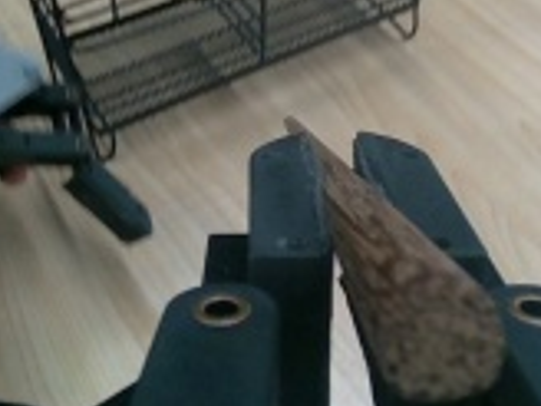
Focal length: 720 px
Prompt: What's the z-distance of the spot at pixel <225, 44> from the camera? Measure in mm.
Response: 434 millimetres.

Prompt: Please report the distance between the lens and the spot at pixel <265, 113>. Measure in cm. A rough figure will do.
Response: About 40 centimetres.

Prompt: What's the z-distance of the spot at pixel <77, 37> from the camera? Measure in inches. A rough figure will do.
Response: Somewhere near 17 inches.

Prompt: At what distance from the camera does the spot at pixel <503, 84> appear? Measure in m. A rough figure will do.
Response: Roughly 0.41 metres.

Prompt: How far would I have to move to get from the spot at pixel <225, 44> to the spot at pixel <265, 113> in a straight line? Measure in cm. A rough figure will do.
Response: I get 6 centimetres.

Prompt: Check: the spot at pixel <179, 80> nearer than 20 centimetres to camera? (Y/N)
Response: N

